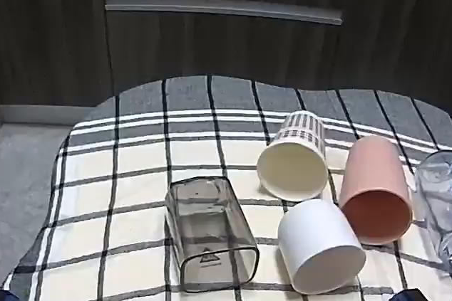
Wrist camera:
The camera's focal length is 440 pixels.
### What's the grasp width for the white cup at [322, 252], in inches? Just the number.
2.5

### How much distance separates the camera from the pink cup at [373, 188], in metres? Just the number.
0.379

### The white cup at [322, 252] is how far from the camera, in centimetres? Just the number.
33.5

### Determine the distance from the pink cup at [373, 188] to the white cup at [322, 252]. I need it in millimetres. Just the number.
90

